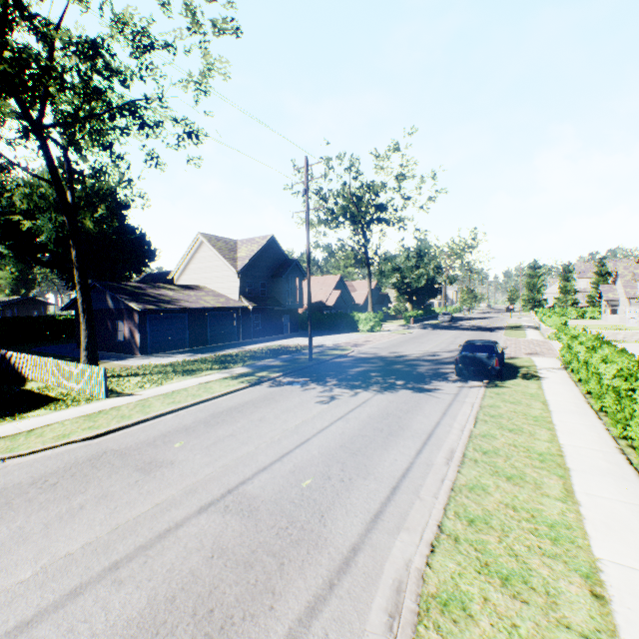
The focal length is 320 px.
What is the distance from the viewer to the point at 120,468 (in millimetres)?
7141

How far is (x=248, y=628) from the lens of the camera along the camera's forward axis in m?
3.54

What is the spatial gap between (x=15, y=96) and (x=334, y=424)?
58.5 feet

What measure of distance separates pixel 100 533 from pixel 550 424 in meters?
10.6

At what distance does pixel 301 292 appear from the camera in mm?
38969

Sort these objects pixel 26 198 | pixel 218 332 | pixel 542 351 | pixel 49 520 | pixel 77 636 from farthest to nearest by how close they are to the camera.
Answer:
pixel 218 332 > pixel 542 351 > pixel 26 198 > pixel 49 520 > pixel 77 636

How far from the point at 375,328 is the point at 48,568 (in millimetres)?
34774

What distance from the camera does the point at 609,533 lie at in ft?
15.6

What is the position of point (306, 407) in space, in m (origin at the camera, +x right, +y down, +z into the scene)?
(-0.47, 3.06, 11.05)

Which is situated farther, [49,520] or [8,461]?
[8,461]

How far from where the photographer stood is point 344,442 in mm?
8234

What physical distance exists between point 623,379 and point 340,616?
8.47 meters

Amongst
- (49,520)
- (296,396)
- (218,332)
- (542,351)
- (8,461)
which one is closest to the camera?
(49,520)

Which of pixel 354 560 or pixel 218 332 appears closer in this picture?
pixel 354 560

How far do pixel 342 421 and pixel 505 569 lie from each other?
579 cm

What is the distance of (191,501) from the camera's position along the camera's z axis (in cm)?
588

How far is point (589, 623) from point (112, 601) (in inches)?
215

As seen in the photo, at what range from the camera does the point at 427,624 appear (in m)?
3.47

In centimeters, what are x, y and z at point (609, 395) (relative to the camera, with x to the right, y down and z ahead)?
(779, 205, 858)

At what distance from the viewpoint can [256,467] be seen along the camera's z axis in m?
7.07

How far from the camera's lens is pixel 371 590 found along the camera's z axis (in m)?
4.01

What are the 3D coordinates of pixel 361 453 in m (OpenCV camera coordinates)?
(1.01, 3.20, 7.62)

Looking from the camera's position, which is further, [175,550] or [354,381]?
[354,381]
